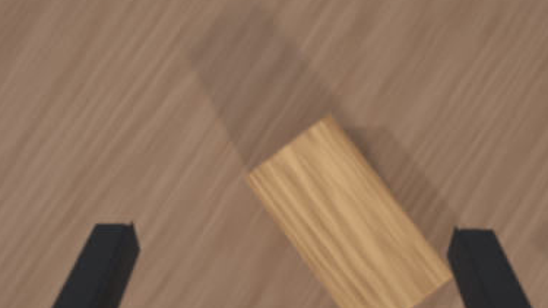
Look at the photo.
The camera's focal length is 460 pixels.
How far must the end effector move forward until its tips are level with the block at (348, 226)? 2.6 cm
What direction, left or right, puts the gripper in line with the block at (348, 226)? right
